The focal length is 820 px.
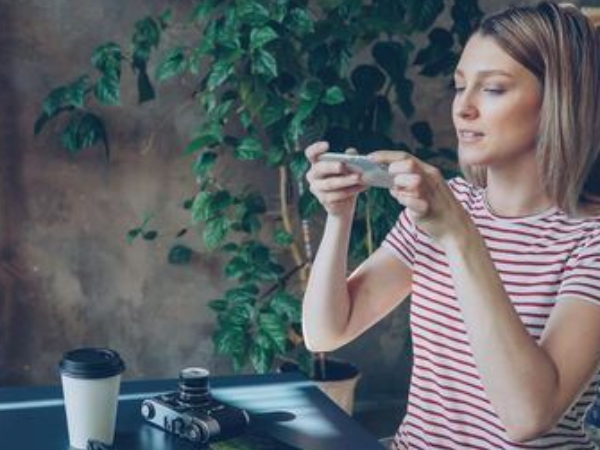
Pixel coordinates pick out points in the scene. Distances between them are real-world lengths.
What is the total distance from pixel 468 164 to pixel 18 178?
233 centimetres

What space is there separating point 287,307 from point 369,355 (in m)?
1.02

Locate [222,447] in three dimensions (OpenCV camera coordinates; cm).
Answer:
(-13, 36, 133)

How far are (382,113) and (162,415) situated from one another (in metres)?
2.00

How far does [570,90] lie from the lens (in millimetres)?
1472

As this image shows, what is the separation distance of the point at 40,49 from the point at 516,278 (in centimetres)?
248

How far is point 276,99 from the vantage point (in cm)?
306

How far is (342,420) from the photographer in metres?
1.51

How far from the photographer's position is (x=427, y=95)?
12.9ft

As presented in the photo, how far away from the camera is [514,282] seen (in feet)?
5.04

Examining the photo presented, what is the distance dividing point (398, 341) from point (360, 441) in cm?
262

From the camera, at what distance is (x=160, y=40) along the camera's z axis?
131 inches

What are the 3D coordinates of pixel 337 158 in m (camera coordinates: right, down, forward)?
(0.06, -0.11, 1.39)

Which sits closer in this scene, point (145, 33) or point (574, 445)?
point (574, 445)

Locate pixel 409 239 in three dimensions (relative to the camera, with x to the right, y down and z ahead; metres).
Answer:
(0.23, 0.03, 1.74)

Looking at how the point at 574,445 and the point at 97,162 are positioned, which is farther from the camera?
the point at 97,162

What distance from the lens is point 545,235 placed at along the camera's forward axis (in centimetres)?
154

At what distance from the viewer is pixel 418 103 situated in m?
3.92

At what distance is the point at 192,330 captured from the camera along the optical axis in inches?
146

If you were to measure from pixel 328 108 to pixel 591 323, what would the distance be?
71.0 inches

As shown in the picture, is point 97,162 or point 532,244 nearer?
point 532,244
